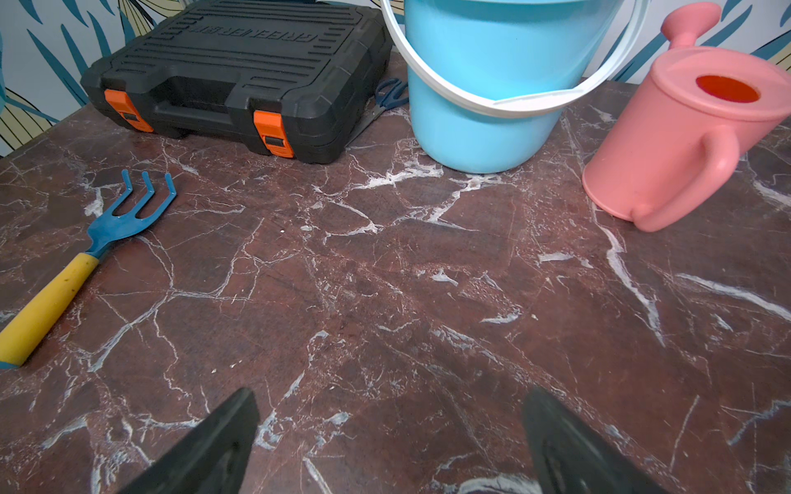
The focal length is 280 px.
the black case near (239, 72) vertical displacement from TCP boresight, wrist camera:
up 0.11 m
gripper advance to level with the black case near (239, 72):
0.33 m
the black case near (239, 72) horizontal offset from tool tip:
left 0.19 m
